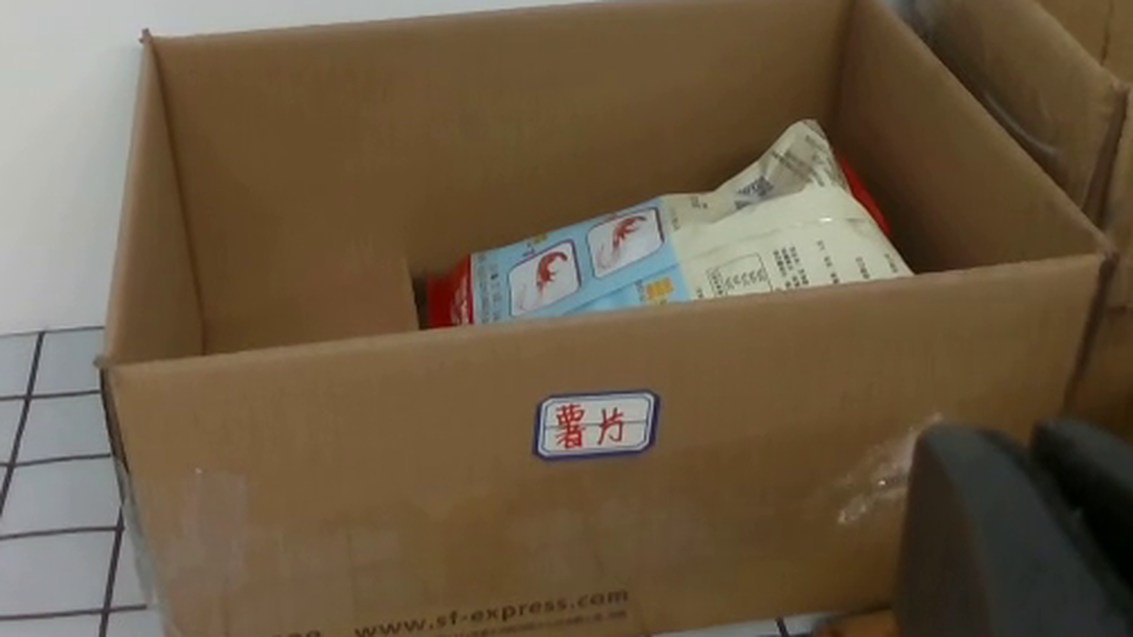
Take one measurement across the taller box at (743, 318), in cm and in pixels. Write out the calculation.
Actual size ≈ 29.9 cm
Edges: (107, 373), (1095, 289)
Apparent size = √((1095 - 107)² + (373 - 289)²) = 992 px
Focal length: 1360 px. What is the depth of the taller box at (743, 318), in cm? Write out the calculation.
Depth = focal length × actual size / apparent size = 1360 × 29.9 / 992 = 41.0 cm
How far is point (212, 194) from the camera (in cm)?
59.1
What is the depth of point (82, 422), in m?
0.59
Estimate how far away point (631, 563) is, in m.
0.46
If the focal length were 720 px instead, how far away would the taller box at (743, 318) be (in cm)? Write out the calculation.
Depth = focal length × actual size / apparent size = 720 × 29.9 / 992 = 21.7 cm
